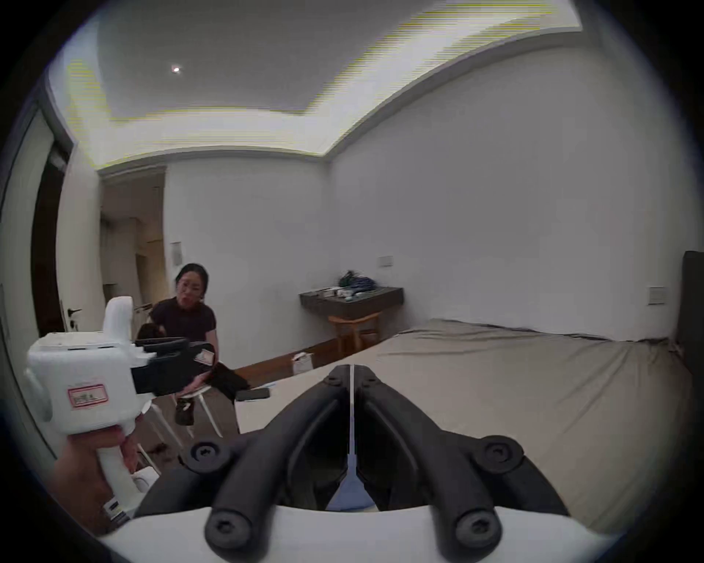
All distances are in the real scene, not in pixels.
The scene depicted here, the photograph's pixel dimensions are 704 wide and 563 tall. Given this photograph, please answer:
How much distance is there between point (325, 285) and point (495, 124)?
2.224m

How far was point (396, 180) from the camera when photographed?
1.636 m

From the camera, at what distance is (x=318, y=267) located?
2.359m

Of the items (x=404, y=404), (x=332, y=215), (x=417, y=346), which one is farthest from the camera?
(x=332, y=215)

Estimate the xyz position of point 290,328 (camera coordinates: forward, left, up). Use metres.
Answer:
(2.186, 0.671, -0.511)

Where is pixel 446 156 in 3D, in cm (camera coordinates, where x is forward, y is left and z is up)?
(122.7, -68.0, 90.1)

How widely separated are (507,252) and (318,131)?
2.196m

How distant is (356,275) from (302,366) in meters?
1.157

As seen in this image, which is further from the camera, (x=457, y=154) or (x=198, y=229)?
(x=198, y=229)

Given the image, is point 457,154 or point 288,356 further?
point 288,356

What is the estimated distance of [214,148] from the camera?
1635mm

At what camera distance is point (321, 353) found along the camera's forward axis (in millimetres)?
2346

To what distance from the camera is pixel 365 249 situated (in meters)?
2.149

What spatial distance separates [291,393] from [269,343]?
1.374 meters

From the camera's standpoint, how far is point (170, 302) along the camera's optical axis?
87.2 cm

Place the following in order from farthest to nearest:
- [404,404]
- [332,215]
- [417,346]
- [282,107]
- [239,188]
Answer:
1. [332,215]
2. [239,188]
3. [282,107]
4. [417,346]
5. [404,404]

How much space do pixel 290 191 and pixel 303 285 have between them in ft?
3.583

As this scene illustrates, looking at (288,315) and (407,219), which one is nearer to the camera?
(407,219)

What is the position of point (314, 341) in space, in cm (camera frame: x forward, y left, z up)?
(233.4, 42.5, -68.5)

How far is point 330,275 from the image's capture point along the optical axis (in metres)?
2.425

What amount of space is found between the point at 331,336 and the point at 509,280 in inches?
77.09

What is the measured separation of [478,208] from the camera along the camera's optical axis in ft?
3.761

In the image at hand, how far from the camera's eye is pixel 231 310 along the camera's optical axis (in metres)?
1.863
